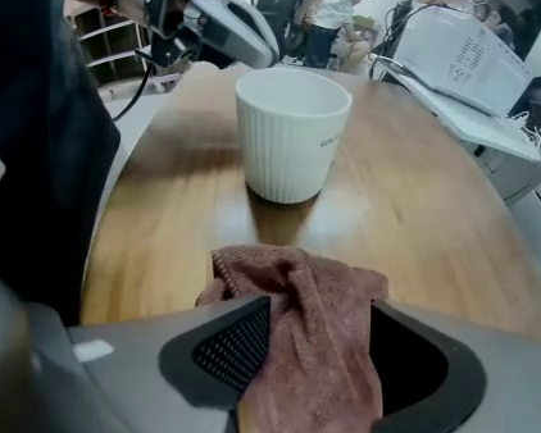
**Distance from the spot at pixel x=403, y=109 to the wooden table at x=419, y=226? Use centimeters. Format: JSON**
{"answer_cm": 34}

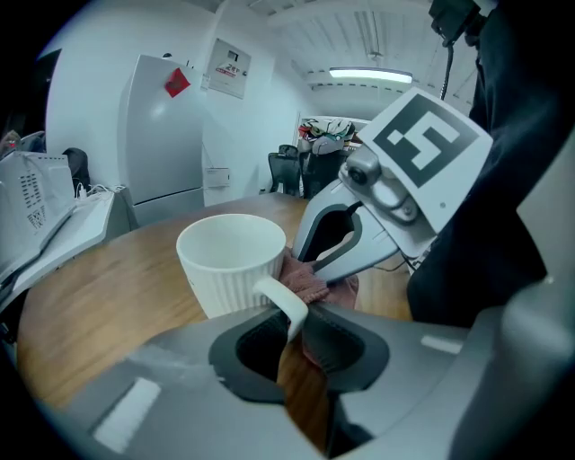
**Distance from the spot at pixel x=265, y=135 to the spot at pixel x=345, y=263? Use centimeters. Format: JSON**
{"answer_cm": 200}

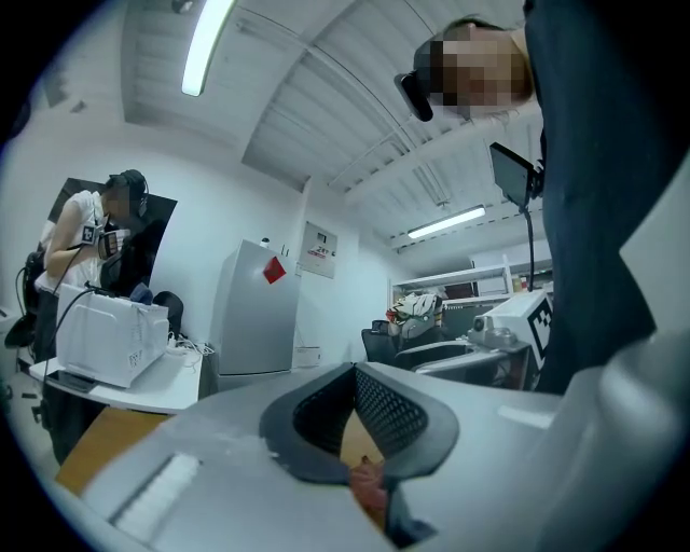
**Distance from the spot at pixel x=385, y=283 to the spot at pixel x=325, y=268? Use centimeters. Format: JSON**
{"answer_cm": 118}

